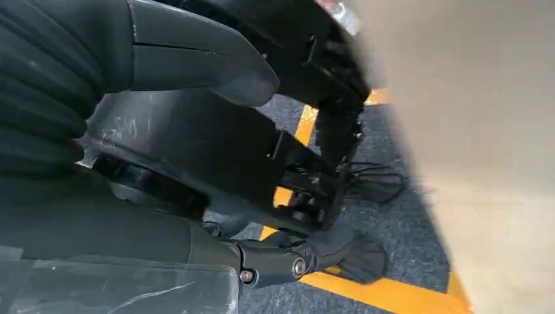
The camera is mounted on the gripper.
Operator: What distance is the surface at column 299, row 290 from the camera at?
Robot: 71.0 centimeters
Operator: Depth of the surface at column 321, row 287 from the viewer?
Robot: 68.5 centimeters
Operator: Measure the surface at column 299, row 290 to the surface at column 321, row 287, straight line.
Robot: 6.1 centimeters
